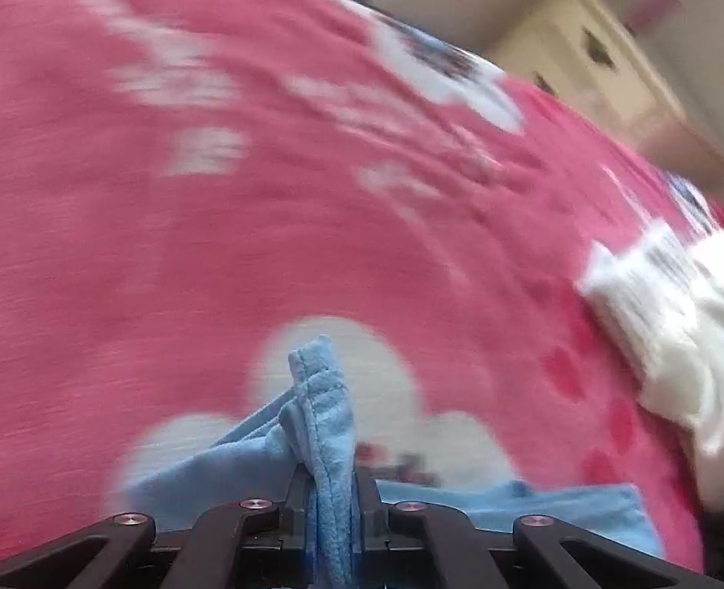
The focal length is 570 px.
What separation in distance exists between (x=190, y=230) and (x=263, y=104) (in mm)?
121

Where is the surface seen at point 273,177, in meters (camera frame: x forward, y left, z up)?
(0.328, 0.051, 0.068)

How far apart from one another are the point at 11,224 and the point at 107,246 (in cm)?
4.7

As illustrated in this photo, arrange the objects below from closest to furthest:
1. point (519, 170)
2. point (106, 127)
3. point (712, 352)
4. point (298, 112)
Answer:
point (106, 127), point (298, 112), point (712, 352), point (519, 170)

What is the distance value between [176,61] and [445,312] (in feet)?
0.766

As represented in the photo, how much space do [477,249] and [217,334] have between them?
0.728 ft

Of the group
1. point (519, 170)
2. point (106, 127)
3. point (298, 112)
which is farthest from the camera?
point (519, 170)

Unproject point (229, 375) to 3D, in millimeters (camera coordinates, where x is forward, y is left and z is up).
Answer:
(251, 59, -36)

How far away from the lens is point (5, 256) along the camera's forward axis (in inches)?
8.49

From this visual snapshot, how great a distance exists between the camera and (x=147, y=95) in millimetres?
303

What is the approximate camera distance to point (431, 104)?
47.8 centimetres

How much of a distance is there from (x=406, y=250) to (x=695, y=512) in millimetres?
356

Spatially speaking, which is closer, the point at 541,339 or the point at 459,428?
the point at 459,428

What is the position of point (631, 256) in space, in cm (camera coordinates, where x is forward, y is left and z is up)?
(55.8, -28.4, 4.5)

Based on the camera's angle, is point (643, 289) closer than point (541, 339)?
No

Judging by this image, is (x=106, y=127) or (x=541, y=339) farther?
(x=541, y=339)

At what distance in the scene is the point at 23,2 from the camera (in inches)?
11.11

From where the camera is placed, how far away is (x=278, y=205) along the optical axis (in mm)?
320

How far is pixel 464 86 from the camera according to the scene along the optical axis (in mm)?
541

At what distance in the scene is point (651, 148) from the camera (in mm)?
1120

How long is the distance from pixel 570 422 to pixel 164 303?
28.4cm

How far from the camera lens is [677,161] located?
3.802 ft

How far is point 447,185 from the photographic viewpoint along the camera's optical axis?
1.412 ft
